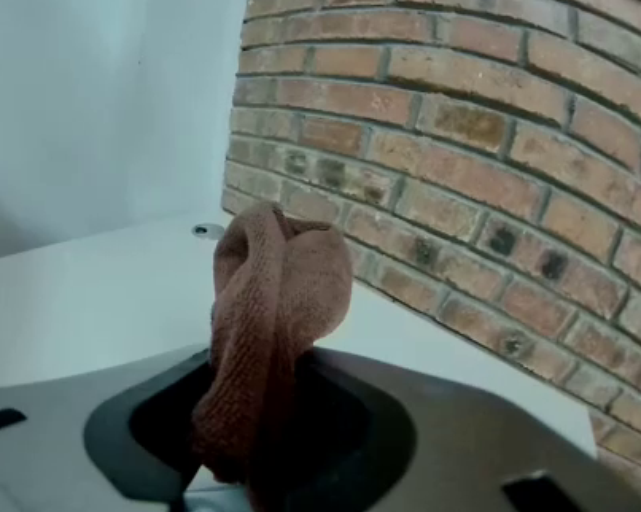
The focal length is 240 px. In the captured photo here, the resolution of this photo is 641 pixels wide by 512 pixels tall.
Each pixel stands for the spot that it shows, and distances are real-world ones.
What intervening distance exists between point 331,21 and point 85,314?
1.740 feet

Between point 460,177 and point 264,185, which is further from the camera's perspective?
point 264,185

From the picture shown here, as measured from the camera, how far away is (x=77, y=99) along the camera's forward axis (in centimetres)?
19.1

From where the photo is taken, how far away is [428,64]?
261mm

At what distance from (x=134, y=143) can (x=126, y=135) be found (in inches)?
0.79

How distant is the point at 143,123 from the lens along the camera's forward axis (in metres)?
0.296

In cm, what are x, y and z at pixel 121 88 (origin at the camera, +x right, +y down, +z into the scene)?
(-29.8, -26.6, 23.8)

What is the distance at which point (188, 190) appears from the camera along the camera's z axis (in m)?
0.432

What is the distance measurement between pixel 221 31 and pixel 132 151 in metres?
0.300

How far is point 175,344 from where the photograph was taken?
208 mm

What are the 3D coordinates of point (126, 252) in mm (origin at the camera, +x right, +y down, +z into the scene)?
(-292, 0, 290)

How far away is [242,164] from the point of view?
0.454 m

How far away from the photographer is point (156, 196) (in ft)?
1.236

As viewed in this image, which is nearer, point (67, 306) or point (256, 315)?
point (256, 315)

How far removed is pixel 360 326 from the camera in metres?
0.321

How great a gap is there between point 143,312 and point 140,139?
30.1 centimetres

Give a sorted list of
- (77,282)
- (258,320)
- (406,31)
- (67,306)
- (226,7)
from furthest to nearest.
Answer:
1. (226,7)
2. (406,31)
3. (77,282)
4. (67,306)
5. (258,320)

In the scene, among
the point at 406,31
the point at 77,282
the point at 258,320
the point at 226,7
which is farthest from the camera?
the point at 226,7

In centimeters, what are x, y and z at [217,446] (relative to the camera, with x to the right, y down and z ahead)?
(-2.9, 6.3, 6.3)

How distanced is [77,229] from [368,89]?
1.696ft

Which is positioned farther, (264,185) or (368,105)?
(264,185)

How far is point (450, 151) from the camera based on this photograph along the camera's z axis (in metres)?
0.291

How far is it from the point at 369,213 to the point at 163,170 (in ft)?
1.235
